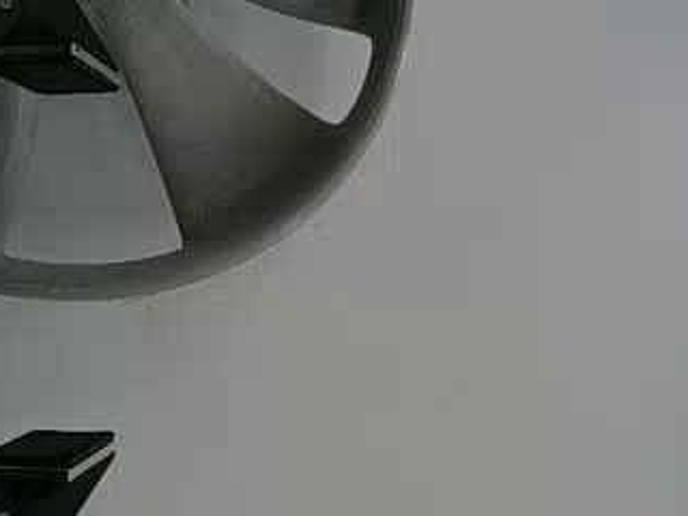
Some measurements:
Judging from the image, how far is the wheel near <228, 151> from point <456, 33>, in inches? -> 7 in
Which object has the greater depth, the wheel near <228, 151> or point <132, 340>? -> point <132, 340>
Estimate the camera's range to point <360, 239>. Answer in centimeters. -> 29 cm
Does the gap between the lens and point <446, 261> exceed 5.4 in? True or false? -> true
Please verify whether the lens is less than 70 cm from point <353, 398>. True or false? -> true
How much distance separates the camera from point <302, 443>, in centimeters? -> 29 cm
